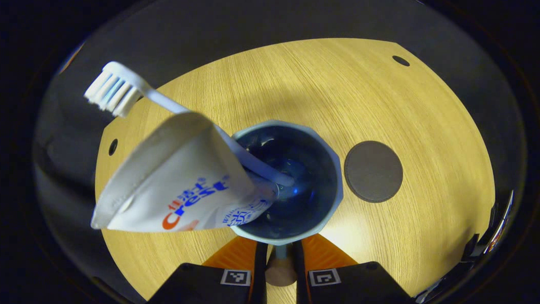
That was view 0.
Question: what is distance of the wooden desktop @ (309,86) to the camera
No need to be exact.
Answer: ~278 mm

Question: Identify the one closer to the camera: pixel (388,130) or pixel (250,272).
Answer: pixel (250,272)

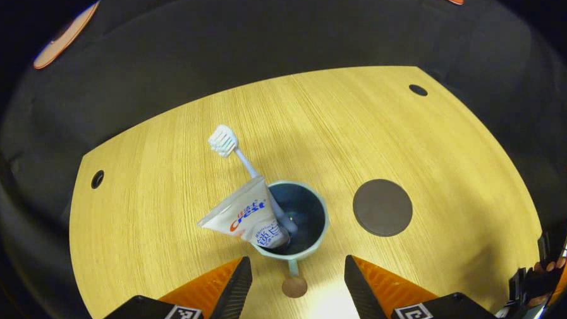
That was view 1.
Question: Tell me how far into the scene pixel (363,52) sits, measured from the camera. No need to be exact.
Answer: ~430 mm

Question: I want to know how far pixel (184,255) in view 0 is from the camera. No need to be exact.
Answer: ~197 mm

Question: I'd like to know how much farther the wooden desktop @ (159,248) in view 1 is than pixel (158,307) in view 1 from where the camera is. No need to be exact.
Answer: ~204 mm

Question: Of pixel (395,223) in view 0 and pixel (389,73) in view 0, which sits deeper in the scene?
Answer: pixel (389,73) in view 0

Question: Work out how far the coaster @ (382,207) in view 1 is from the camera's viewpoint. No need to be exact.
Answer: ~266 mm

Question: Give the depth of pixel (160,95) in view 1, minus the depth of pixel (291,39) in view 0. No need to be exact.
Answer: 79 mm

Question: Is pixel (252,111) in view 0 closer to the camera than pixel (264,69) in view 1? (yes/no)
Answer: yes

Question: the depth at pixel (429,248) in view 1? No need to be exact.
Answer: ~218 mm

